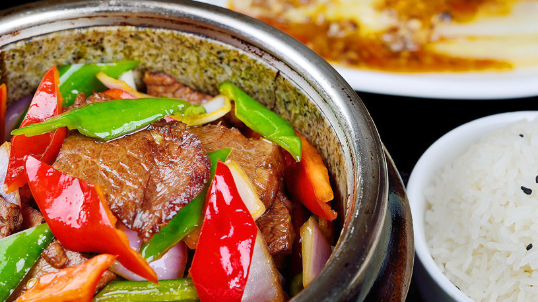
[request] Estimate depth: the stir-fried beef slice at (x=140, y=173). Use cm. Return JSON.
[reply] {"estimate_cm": 31.6}
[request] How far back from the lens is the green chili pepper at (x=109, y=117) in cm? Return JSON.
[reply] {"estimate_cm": 32.6}
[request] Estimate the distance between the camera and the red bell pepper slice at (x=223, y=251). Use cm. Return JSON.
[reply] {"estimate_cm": 30.3}
